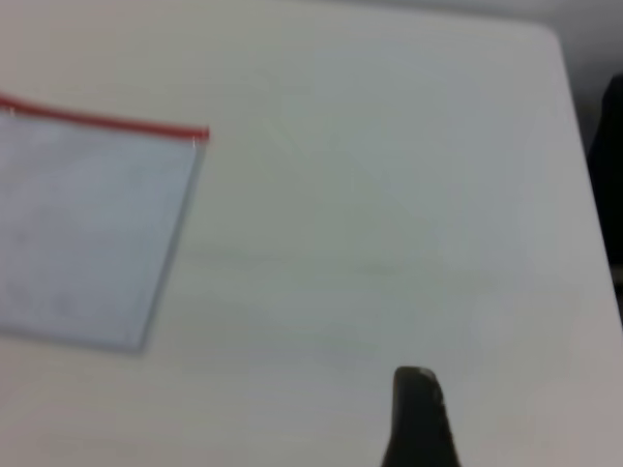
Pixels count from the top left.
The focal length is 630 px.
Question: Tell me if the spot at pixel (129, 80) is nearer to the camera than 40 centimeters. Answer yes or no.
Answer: no

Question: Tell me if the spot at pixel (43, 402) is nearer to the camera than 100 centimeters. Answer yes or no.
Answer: yes

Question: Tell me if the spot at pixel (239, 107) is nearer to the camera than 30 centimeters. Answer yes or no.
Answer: no

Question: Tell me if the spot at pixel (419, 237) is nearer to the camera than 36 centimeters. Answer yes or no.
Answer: no

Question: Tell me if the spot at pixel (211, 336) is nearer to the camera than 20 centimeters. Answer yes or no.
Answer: no

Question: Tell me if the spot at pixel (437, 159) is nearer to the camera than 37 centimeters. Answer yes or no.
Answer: no

